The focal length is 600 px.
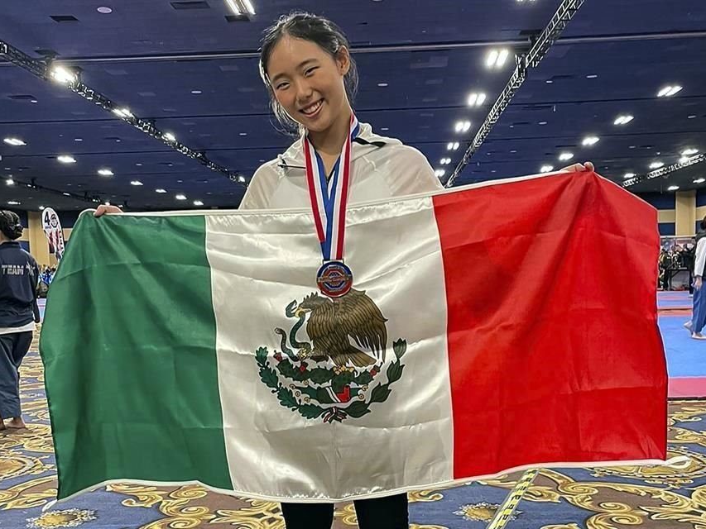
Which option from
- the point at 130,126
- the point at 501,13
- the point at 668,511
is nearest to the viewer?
the point at 668,511

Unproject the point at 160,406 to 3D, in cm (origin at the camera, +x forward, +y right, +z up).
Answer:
(145, -46, -34)

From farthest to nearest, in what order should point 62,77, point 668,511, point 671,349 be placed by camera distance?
point 62,77 → point 671,349 → point 668,511

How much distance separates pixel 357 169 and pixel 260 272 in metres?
0.33

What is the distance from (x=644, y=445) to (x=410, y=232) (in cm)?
74

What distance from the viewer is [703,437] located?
11.0 feet

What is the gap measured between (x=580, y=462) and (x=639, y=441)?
0.48 ft

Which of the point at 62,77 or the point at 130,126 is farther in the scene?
the point at 130,126

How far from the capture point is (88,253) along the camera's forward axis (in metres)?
1.52

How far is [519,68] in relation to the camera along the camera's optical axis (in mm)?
9394

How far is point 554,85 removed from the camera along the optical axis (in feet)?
34.9

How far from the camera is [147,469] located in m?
1.44

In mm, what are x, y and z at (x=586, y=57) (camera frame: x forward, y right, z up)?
(9209, 3596, 3194)

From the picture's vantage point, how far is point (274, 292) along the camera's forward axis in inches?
54.1

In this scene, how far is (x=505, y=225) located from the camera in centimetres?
142

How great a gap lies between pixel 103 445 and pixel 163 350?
0.89 feet

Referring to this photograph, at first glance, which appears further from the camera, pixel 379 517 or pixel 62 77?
pixel 62 77

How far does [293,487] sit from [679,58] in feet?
33.9

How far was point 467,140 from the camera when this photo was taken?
15392 mm

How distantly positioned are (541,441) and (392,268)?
54 centimetres

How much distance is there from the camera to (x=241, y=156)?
1664 cm

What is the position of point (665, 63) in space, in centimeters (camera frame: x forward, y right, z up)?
(962, 504, 324)

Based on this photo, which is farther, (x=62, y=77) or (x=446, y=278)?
(x=62, y=77)
